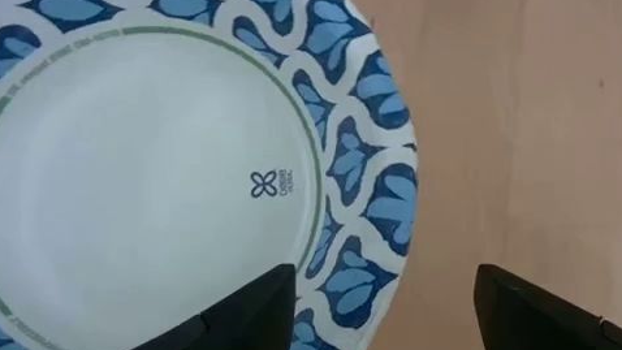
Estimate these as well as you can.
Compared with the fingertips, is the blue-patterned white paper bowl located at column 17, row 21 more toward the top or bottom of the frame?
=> Top.
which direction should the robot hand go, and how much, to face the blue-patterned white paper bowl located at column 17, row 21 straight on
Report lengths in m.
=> 0.132 m left; 0.068 m up.
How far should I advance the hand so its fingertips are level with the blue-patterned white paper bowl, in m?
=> 0.069 m.
